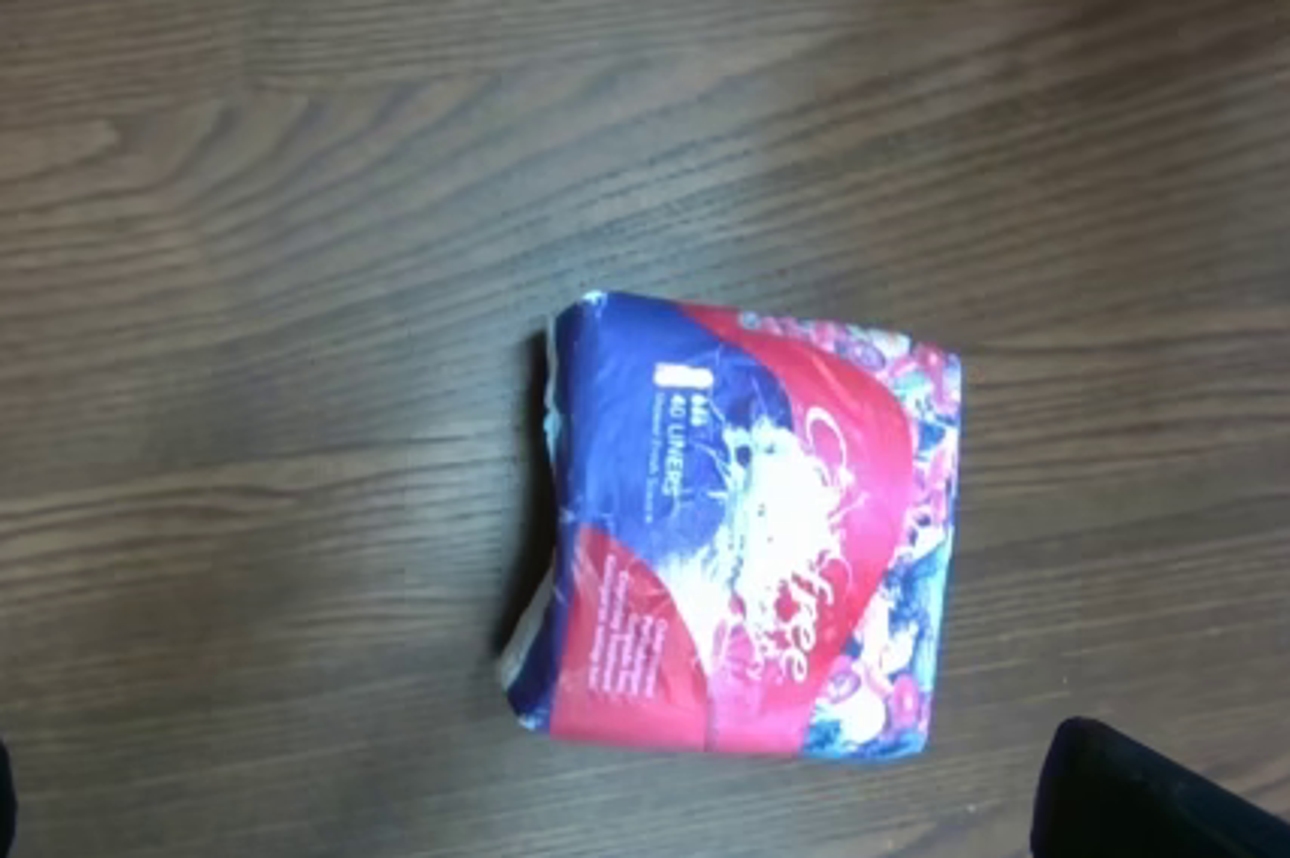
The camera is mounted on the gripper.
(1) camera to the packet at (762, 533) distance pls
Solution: 28.1cm
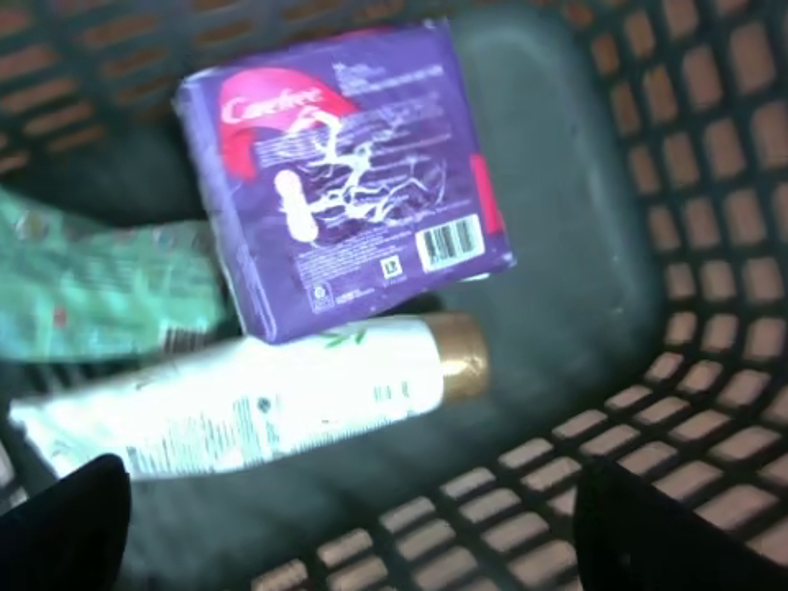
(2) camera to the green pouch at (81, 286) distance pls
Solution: 23.7cm
